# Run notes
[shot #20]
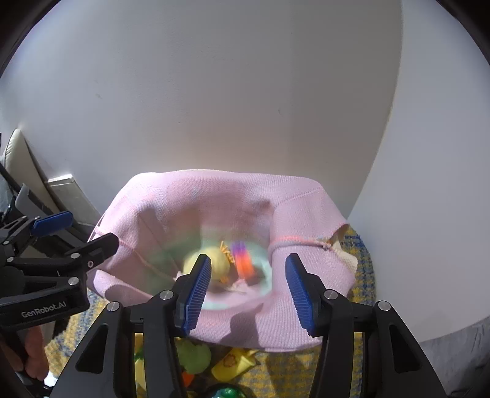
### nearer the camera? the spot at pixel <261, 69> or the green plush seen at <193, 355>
green plush seen at <193, 355>

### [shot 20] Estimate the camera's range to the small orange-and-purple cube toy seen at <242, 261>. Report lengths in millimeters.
275

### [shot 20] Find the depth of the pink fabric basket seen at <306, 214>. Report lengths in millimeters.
195

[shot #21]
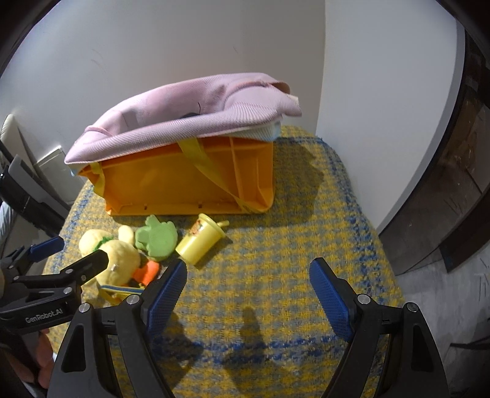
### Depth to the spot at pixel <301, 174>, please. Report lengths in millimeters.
289

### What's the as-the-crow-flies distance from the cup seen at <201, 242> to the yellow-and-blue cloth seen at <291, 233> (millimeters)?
111

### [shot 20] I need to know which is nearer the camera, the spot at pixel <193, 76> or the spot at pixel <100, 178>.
spot at pixel <193, 76>

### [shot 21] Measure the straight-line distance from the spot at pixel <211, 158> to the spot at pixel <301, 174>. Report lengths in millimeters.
164

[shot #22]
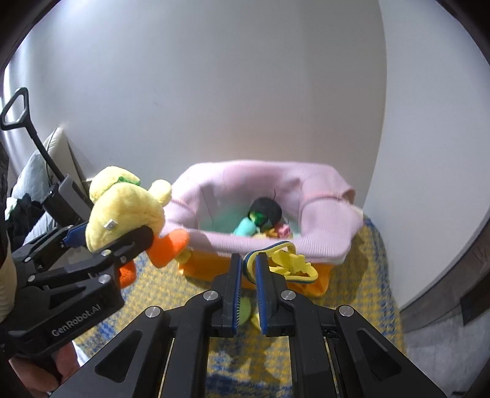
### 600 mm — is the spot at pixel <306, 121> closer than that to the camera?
yes

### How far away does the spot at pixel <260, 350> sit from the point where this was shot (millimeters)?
227

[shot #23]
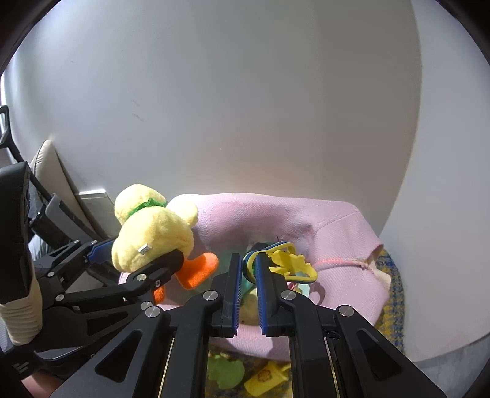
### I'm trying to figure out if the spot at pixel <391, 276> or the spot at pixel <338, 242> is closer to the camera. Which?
spot at pixel <338, 242>

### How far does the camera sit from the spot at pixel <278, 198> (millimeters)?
262

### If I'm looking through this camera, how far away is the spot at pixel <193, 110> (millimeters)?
300

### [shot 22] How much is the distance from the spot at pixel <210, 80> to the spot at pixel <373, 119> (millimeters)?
386

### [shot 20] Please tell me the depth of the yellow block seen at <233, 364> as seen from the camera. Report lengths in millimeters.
183

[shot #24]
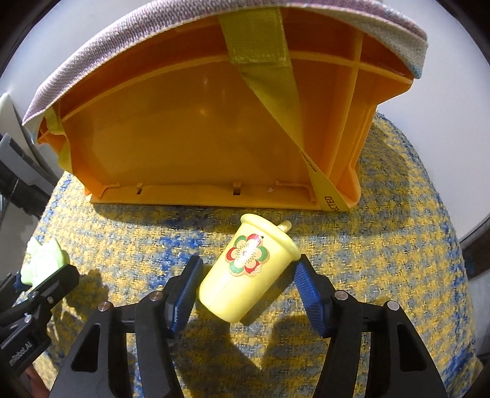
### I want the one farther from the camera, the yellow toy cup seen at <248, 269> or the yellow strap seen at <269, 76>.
yellow toy cup

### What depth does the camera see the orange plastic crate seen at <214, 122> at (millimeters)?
90

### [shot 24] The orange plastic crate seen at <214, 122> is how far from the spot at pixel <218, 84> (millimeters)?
23

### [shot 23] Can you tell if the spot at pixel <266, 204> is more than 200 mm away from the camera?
yes

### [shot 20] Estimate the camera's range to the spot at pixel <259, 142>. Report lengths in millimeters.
326

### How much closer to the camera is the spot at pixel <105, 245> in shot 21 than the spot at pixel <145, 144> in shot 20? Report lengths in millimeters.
170

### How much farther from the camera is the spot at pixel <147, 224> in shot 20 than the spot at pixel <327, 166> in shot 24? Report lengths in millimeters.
141

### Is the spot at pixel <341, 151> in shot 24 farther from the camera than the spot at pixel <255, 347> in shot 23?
no

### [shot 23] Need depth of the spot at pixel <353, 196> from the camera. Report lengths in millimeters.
357

